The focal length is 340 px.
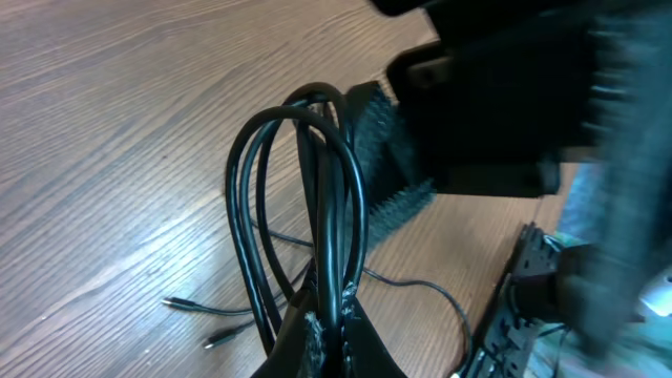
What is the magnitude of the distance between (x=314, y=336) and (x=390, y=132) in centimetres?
10.1

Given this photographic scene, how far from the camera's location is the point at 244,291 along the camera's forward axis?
364mm

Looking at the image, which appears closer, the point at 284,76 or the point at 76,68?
the point at 76,68

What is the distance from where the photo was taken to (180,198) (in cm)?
37.4

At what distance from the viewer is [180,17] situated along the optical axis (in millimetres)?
468

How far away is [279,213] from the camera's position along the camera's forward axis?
41.4 cm

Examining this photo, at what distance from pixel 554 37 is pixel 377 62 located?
524mm

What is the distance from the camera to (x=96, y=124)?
14.55 inches

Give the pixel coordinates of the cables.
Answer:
(323, 231)

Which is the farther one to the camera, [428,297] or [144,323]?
[428,297]

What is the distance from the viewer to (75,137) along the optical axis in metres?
0.356

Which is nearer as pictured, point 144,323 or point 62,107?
point 144,323

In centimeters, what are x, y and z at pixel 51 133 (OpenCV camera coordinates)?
(-29.4, -5.8, 34.8)

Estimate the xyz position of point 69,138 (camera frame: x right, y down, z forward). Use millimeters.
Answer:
(-280, -54, 353)

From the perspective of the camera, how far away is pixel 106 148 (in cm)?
36.4

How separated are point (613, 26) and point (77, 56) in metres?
0.492

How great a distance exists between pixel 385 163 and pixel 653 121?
9.1 centimetres

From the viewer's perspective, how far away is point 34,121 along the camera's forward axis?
0.346 metres
